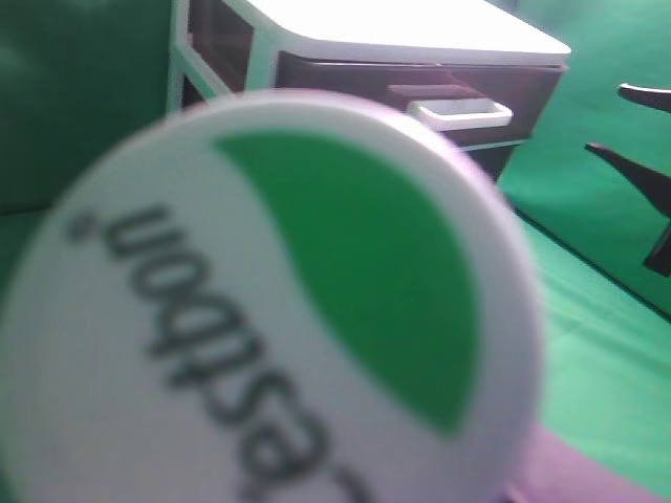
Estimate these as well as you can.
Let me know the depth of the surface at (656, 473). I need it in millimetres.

Roughly 500 millimetres

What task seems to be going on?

The robot seems to be working near a small drawer unit, perhaps to open a drawer or put something away, though the exact task isn't clear.

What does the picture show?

A blurry white round object with a green patch and dark lettering fills the foreground, with a small drawer unit behind it on a green surface and dark gripper-like tips at the right edge.

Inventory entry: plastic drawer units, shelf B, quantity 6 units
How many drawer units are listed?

The inventory lists 6 drawer units.

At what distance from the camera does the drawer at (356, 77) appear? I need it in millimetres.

Roughly 393 millimetres

